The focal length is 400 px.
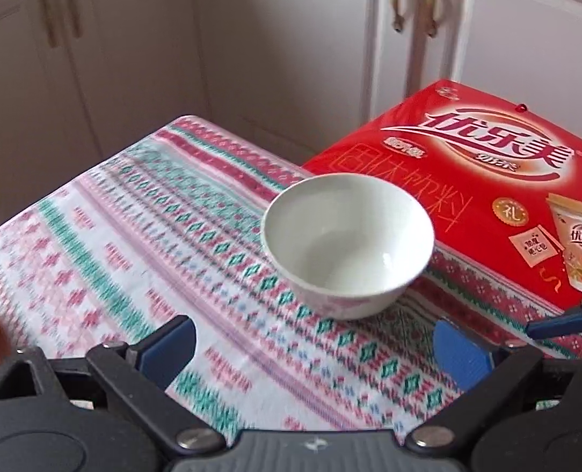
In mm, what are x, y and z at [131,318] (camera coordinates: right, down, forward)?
(-116, 60, 271)

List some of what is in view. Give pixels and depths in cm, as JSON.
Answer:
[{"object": "lone white bowl", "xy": [348, 246], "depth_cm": 30.0}, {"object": "patterned tablecloth", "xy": [132, 242], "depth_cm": 32.3}, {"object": "red box", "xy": [497, 188], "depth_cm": 37.2}]

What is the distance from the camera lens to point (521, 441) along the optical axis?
1.94 inches

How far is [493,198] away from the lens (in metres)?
0.361

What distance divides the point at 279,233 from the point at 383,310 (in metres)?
0.089

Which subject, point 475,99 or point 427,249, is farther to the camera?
point 475,99

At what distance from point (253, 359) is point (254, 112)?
921 mm

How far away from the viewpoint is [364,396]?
0.747 ft

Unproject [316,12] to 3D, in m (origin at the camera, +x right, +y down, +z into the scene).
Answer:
(0.047, -0.455, 0.726)

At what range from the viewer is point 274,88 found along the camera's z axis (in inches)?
37.55

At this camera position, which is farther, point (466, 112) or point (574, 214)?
point (466, 112)

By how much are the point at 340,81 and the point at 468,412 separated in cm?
82.4

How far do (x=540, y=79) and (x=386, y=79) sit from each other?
0.975ft

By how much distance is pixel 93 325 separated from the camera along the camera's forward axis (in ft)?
0.871

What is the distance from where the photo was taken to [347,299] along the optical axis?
0.723 feet

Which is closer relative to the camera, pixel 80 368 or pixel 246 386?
pixel 80 368

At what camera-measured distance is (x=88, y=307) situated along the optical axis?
27.6 centimetres

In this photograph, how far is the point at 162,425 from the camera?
0.064m
